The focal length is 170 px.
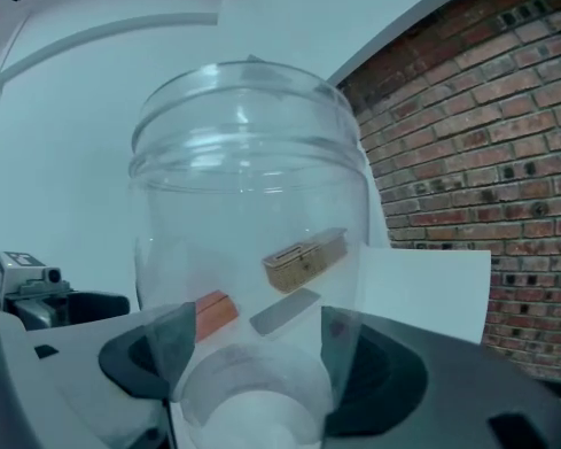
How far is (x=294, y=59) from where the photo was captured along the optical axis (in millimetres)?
575

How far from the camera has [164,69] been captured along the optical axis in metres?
0.456

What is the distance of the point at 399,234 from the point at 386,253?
0.219m

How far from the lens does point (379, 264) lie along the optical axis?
48.8 cm

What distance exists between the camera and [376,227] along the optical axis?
2.341 feet

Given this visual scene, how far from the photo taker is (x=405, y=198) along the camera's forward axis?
611 mm

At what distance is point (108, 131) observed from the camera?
37.3 centimetres

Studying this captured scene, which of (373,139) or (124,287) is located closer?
(124,287)

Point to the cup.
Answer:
(250, 221)

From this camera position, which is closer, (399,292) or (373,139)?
(399,292)

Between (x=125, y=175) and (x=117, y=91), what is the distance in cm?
37.1

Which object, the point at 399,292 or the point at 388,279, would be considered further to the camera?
the point at 388,279

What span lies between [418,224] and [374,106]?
0.484m

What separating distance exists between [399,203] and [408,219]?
0.241ft

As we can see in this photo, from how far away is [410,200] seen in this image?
1.964ft

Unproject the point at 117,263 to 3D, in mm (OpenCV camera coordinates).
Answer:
(-494, 129, 391)

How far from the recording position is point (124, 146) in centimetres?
40.4

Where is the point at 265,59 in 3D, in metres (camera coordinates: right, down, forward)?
(-0.042, -0.712, 0.566)
